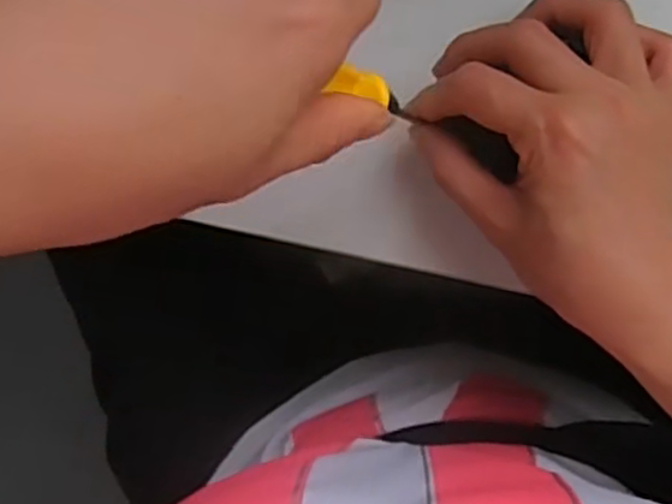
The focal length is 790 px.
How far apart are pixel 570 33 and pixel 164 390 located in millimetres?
454

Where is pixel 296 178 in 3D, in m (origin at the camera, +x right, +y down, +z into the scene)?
(-0.016, -0.034, 0.370)

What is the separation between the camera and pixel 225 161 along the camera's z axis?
0.178m

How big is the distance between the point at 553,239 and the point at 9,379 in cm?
148.0

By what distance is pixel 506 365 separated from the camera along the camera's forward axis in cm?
50.9

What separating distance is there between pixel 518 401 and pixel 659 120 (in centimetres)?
20.4

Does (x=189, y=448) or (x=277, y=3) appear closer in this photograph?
(x=277, y=3)

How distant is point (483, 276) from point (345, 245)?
0.218 ft

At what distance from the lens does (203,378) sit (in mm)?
647

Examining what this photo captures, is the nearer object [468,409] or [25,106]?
[25,106]

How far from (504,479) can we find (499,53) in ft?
0.548

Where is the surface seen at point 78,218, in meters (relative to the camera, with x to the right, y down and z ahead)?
(-0.049, -0.007, 0.167)

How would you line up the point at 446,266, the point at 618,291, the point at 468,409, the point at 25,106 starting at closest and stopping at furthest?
1. the point at 25,106
2. the point at 618,291
3. the point at 446,266
4. the point at 468,409

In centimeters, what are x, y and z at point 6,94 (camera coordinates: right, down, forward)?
(-5.8, -2.9, 15.4)

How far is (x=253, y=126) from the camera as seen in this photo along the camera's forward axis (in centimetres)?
17.8

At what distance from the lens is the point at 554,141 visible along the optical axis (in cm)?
26.6

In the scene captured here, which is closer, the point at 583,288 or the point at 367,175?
the point at 583,288

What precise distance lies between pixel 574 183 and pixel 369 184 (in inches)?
4.85

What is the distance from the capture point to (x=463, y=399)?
0.438 m

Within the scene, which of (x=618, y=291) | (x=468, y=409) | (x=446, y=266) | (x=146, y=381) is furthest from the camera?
(x=146, y=381)

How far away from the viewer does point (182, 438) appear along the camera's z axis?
0.643 m

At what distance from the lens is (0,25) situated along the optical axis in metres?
0.155

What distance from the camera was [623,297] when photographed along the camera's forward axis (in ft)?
0.896
